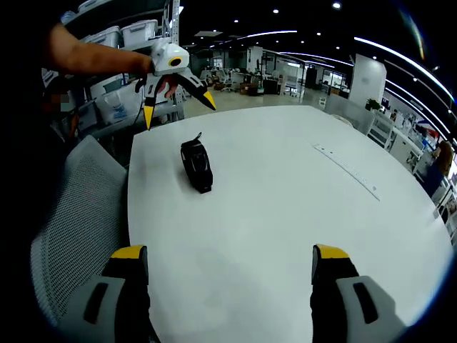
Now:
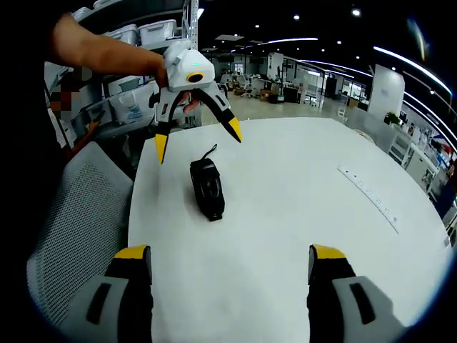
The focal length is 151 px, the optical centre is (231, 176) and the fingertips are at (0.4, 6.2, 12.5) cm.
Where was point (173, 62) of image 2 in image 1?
[158, 53]
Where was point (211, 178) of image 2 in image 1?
[199, 153]
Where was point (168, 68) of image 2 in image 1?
[154, 58]
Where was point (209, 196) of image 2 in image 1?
[199, 169]
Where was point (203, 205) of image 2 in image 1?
[193, 179]
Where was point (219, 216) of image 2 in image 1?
[209, 188]
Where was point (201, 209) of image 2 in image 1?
[191, 183]
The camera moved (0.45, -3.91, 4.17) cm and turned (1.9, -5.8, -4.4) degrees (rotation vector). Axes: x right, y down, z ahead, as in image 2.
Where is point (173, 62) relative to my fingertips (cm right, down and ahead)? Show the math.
Match in image 1: (158, 53)
Lens distortion: too large to triangulate
Depth ≈ 16.8 cm
Right of the camera ≈ -8.8 cm
Down from the camera ≈ -17.2 cm
From the fingertips = (right, down, depth) − fingertips = (-8.8, -17.2, 16.8) − (0.4, 6.2, 12.5) = (-9.2, -23.4, 4.3) cm
Would the fingertips close on that exact spot? no
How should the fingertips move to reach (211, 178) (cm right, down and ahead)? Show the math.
Match in image 1: (199, 153)
Lens distortion: small
Corrected for the turn = (199, 153) rotated by (-1.9, 5.8, 4.4) degrees = (216, 157)
Parallax in y = 157 − 178 = -21 px
Pixels from centre = 157 − 176 = -19 px
Depth = (focal length × move down − pixels from centre × move ahead) / parallax = (151 × (-3.91) − (-19) × 4.17) / (-21) = (-590.41 − (-79.23)) / (-21) = -511.18 / (-21) = 24.3 cm
Right of the camera = (x − centre x) × depth / focal length = (211 − 231) × 24.3 / 151 = -3.2 cm
Down from the camera = (y − centre y) × depth / focal length = (178 − 176) × 24.3 / 151 = 0.3 cm
From the fingertips = (right, down, depth) − fingertips = (-3.2, 0.3, 24.3) − (0.4, 6.2, 12.5) = (-3.6, -5.9, 11.8) cm
Would the fingertips close on that exact spot? no
